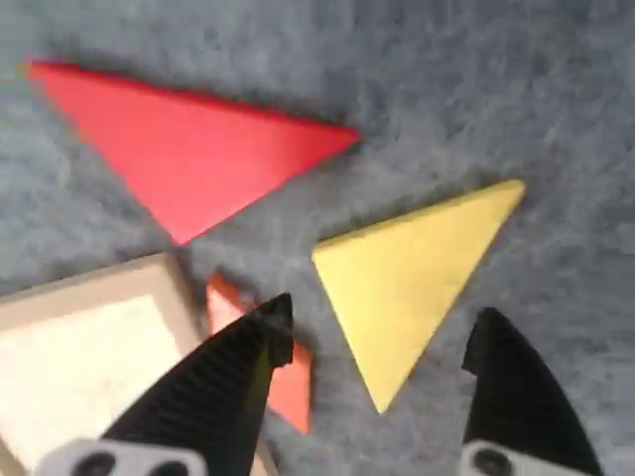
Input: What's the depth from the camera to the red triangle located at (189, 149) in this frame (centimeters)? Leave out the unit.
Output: 13.4
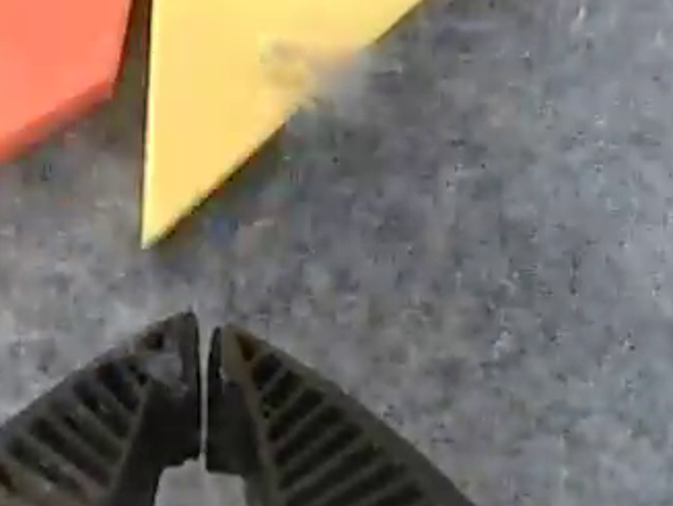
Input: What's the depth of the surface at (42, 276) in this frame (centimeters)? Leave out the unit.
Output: 14.6
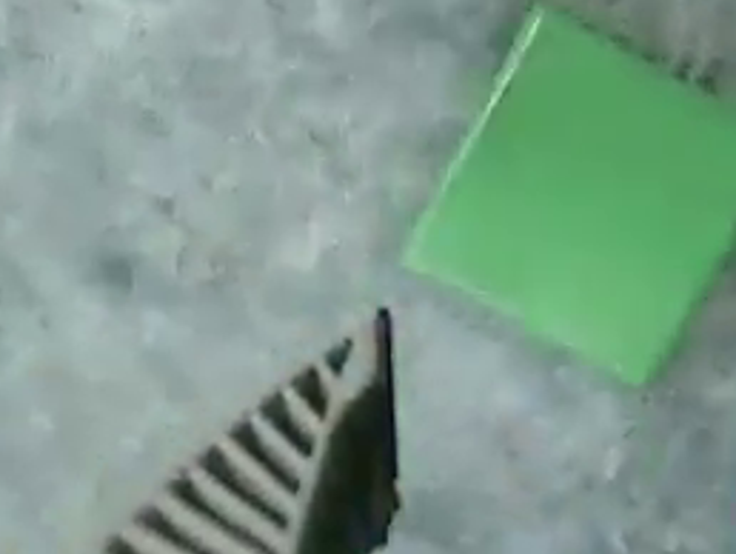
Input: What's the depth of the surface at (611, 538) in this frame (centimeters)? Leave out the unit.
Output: 15.9
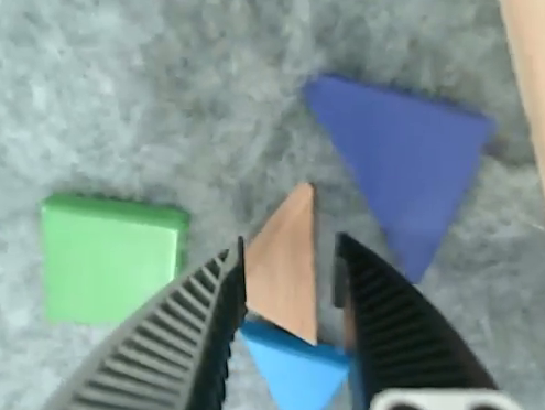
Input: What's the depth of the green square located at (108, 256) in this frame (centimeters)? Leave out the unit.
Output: 12.1
